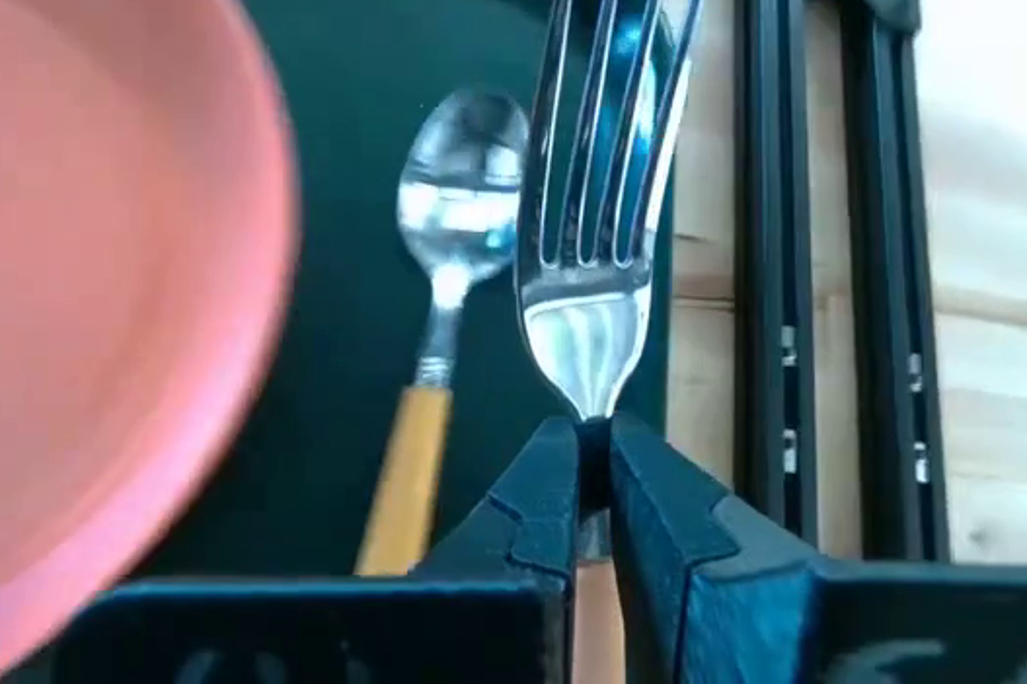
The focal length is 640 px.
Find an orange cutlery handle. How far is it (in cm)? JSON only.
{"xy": [402, 515], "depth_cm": 17.8}
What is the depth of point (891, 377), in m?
0.22
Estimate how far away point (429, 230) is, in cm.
20.4
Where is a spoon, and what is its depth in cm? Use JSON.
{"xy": [462, 168], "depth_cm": 21.0}
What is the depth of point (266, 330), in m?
0.15
